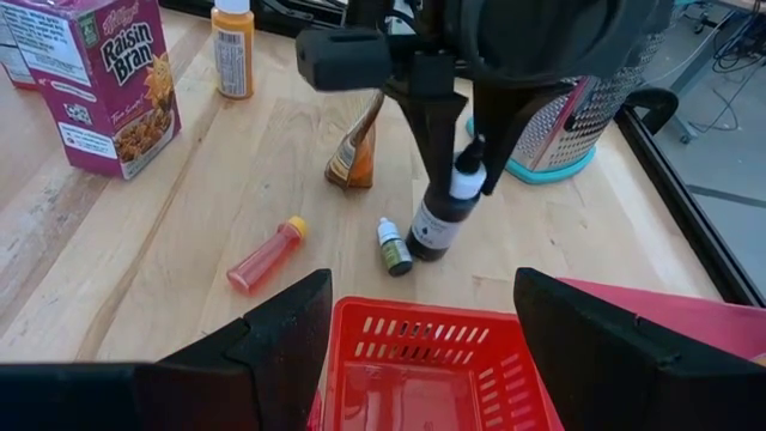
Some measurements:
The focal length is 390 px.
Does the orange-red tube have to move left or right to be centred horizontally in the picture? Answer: Right.
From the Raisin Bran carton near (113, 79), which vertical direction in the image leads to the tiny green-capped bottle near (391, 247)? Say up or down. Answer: Down.
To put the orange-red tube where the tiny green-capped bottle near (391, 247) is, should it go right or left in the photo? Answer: Right.
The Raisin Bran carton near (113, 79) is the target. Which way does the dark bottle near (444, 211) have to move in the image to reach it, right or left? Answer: Left.
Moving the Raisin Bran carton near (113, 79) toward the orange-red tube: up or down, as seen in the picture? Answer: Down.
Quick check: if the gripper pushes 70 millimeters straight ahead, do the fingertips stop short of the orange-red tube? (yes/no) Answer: Yes.
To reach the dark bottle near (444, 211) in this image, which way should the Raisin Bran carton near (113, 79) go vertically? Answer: Down.
